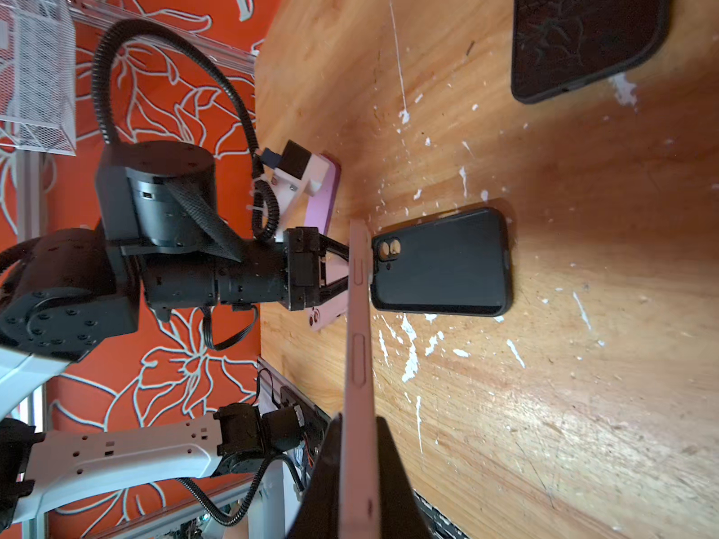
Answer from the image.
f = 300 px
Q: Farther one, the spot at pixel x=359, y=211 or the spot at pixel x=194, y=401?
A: the spot at pixel x=194, y=401
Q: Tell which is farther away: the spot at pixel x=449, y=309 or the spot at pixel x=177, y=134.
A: the spot at pixel x=177, y=134
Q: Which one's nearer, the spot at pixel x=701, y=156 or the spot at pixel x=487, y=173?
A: the spot at pixel x=701, y=156
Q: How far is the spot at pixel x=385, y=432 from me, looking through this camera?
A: 8.6 cm
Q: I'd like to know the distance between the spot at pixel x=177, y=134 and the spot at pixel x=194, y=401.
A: 60.2 cm
